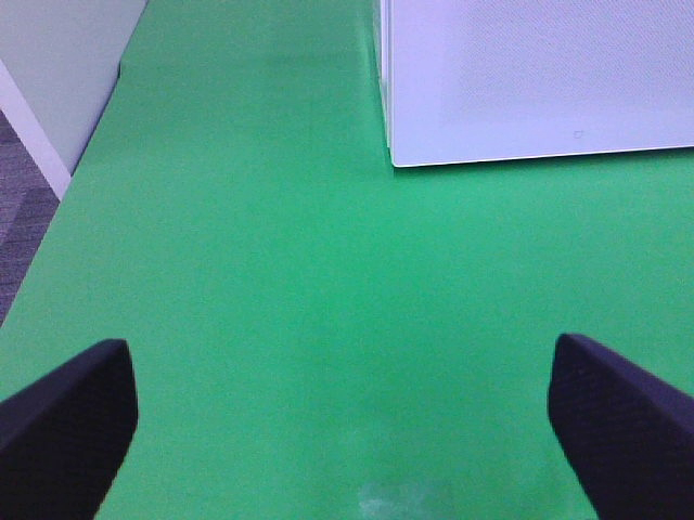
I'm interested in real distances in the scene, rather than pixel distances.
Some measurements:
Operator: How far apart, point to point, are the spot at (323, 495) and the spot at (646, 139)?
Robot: Somewhere around 428 millimeters.
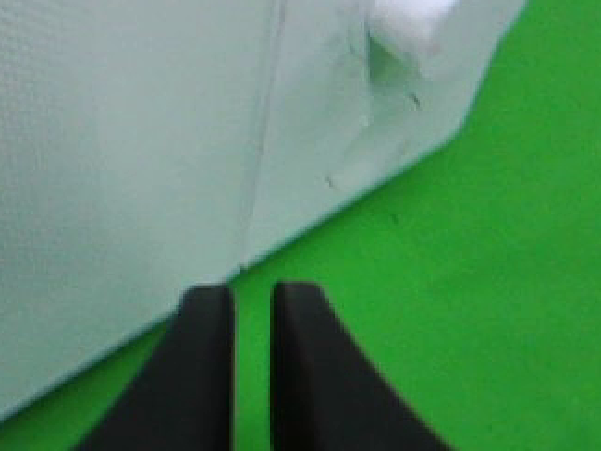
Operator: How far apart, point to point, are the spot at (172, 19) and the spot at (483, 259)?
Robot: Somewhere around 176 millimeters.
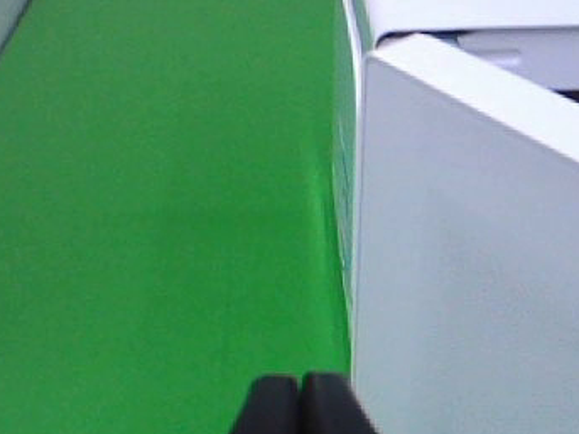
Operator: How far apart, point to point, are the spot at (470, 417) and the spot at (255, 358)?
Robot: Somewhere around 230 millimeters.
